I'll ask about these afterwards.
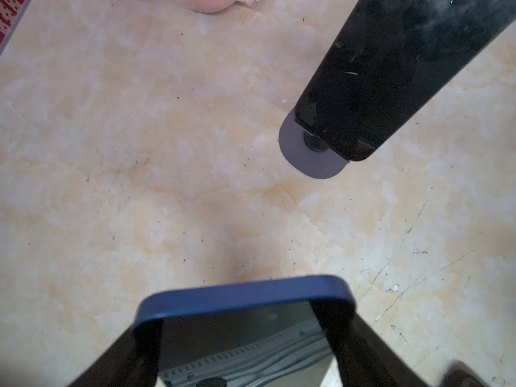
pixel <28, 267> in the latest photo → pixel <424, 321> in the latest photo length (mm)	409
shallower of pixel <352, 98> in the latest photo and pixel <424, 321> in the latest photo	pixel <352, 98> in the latest photo
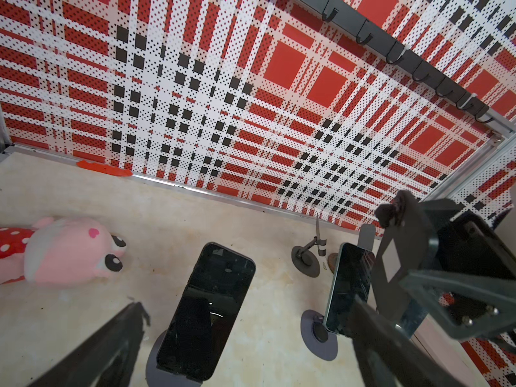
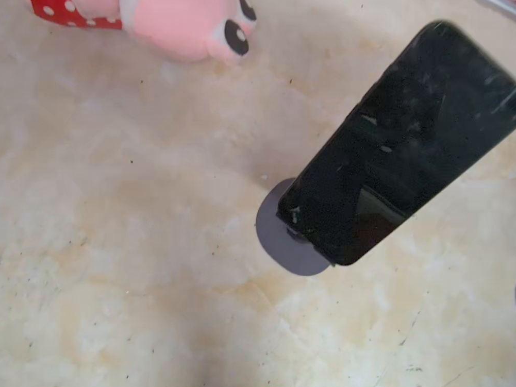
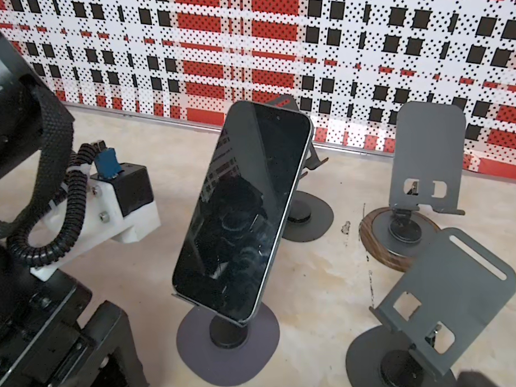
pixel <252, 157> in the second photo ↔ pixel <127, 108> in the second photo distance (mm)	319
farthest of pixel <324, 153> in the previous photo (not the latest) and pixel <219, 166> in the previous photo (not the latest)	pixel <219, 166> in the previous photo (not the latest)
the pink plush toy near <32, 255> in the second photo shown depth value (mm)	253
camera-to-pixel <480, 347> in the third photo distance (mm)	332
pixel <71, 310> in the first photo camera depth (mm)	211
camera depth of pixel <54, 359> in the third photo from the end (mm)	254
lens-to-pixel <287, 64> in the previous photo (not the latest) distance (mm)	374
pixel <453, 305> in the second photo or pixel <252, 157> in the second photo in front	pixel <453, 305> in the second photo
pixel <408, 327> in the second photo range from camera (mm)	453
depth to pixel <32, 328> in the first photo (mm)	206
